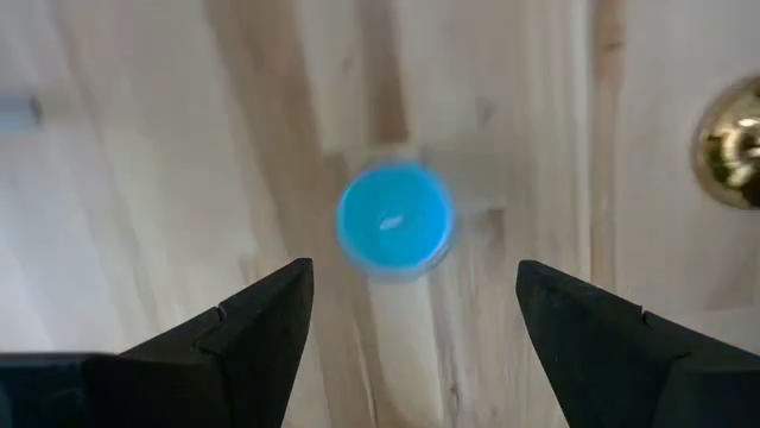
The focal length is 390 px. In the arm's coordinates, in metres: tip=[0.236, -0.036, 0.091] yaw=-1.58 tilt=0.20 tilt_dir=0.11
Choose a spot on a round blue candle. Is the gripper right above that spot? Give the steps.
Round blue candle: at (394, 222)
Going straight down, the gripper lands at: (409, 239)
Offset right in the picture ≈ -0.007 m
Offset up in the picture ≈ 0.008 m
Picture right, in the arm's axes = (cos(yaw), sin(yaw)) = (cos(-1.58), sin(-1.58)) = (-0.009, -1.000)
Picture up, in the arm's axes = (-sin(yaw), cos(yaw)) = (1.000, -0.009)
Move = offset right * picture right + offset up * picture up = -0.007 * (-0.009, -1.000) + 0.008 * (1.000, -0.009) = (0.008, 0.007) m
Target = tip + move = (0.236, -0.036) + (0.008, 0.007) = (0.244, -0.029) m
Length of the move = sqrt(0.008^2 + 0.007^2) = 0.011 m
Lined up (within 0.02 m)? 0.011 < 0.02, so yes
